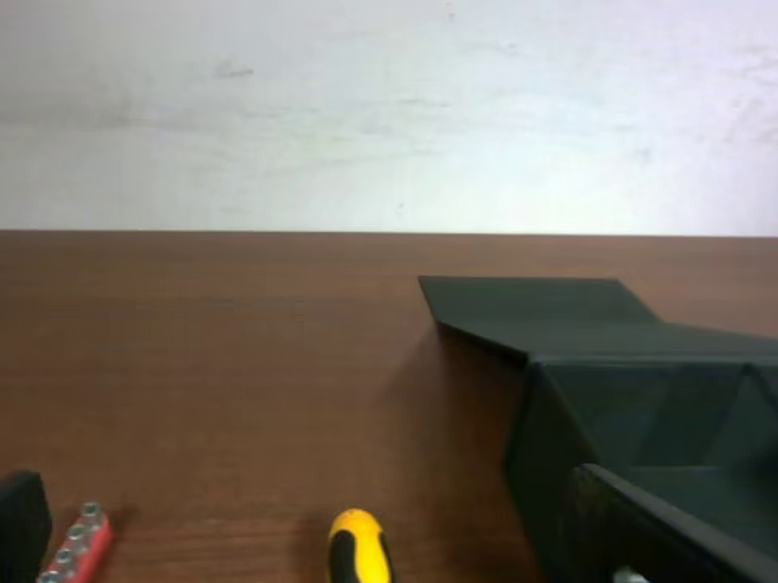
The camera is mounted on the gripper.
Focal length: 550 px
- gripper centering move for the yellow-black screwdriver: right by 2.3 centimetres, down by 13.7 centimetres
